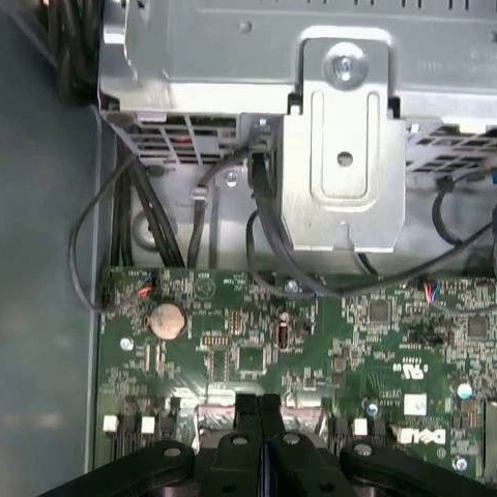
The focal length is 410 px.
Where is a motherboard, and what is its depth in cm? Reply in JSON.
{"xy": [463, 392], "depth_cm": 22.9}
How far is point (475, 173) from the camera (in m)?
0.23
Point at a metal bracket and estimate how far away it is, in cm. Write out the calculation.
Pixel: (342, 161)
Edge pixels: (340, 247), (343, 40)
Span in pixels = √((343 - 340)² + (247 - 40)²) = 207 px
True span ≈ 8.2 cm
Distance from the camera = focal length × true span / span in pixels = 410 × 8.2 / 207 = 16.2 cm
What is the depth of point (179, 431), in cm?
23.3
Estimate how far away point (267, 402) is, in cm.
14.4
